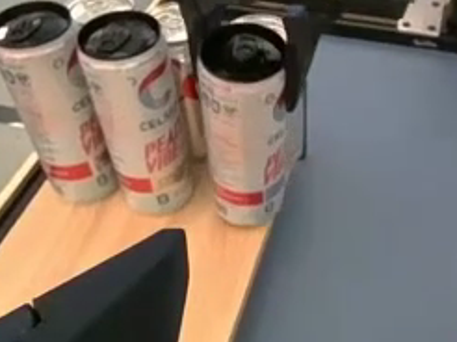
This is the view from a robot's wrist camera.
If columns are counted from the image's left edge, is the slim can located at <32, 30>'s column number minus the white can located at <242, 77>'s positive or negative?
Negative.
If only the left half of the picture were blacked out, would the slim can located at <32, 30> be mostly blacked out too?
Yes.
